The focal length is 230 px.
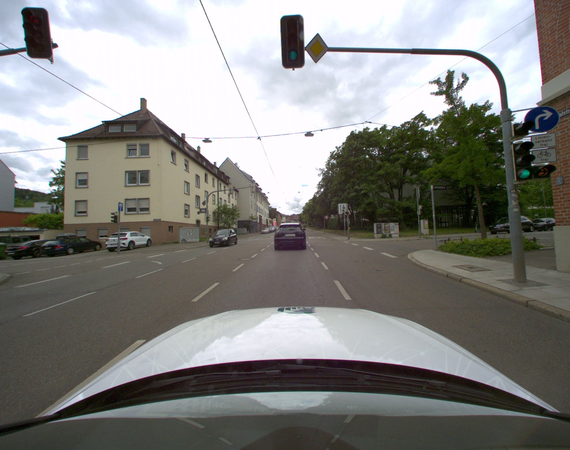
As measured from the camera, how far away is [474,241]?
9.52m

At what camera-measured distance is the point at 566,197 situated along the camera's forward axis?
5.13 metres

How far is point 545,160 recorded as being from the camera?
15.7 feet

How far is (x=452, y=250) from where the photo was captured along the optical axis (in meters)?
9.20

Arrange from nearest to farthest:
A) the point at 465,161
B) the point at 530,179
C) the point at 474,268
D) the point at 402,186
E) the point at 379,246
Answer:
the point at 530,179
the point at 474,268
the point at 465,161
the point at 379,246
the point at 402,186

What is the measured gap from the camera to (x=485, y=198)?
30.1m

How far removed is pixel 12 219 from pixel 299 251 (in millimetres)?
39849

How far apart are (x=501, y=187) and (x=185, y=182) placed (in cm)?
3956

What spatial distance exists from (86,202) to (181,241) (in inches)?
411

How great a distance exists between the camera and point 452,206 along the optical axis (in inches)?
1504

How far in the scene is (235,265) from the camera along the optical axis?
8.65m

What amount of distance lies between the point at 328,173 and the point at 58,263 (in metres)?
28.6

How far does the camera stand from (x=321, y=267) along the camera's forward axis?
25.7 feet

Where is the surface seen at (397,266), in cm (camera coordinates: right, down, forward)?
(379, 138, 760)

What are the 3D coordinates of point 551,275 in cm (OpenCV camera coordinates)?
(614, 115, 508)

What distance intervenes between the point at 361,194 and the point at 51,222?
132ft

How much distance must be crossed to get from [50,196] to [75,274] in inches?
1660

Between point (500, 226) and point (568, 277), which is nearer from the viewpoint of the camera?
point (568, 277)

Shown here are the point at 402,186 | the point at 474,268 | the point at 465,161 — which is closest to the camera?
the point at 474,268

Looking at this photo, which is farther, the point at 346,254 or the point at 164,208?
the point at 164,208

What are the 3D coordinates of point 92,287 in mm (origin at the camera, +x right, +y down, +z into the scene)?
(-5424, 1721, 6718)

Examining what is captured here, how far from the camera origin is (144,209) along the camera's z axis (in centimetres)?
2428
